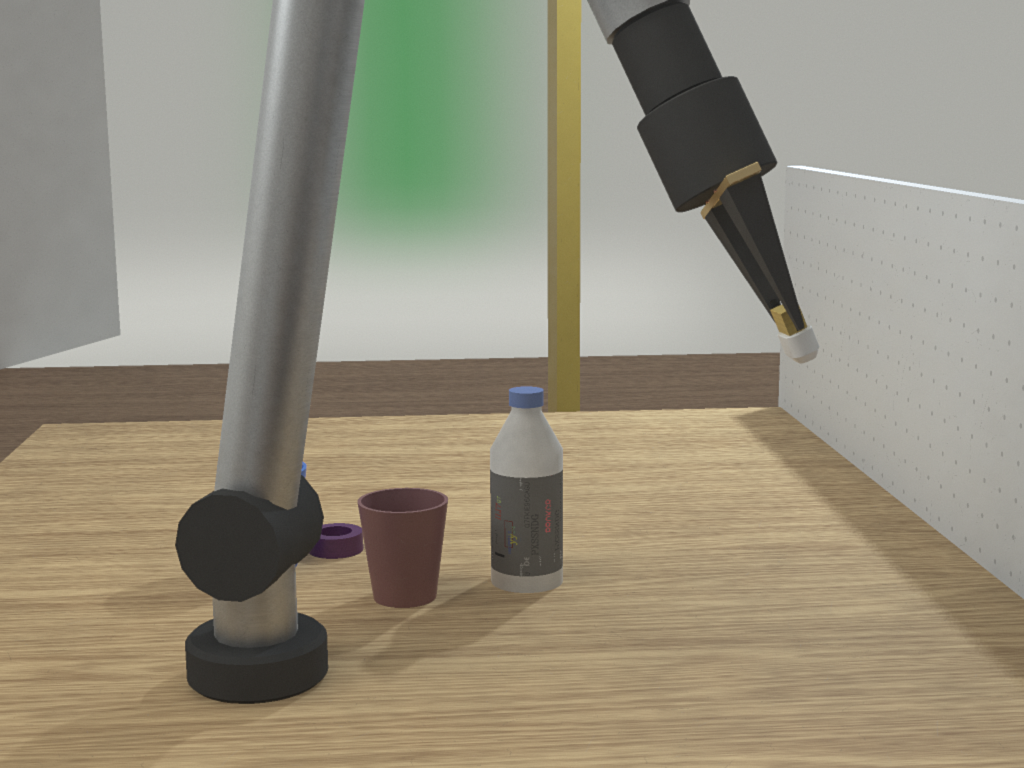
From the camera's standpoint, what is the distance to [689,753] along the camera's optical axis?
91.1 cm

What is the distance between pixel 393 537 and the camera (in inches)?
45.52

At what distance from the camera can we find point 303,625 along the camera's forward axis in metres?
1.043

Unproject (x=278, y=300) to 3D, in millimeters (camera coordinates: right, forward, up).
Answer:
(-158, 944, 56)

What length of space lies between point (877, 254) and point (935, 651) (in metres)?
0.580

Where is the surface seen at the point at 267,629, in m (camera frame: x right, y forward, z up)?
(-0.175, 1.001, -0.176)

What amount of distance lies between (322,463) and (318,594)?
17.88 inches

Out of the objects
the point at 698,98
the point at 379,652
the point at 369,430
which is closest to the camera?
the point at 698,98

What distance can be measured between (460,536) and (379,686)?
1.188 ft

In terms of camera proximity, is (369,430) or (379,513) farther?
(369,430)

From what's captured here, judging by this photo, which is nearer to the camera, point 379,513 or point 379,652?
point 379,652

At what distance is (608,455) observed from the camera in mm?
1682

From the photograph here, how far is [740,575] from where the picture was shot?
1.253 metres

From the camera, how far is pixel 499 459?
1199mm

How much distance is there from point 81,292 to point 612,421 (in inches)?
192.85

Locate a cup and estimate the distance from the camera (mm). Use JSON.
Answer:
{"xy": [403, 544], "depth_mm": 1158}

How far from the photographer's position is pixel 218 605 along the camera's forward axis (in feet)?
3.298

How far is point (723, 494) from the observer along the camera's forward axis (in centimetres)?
151.2
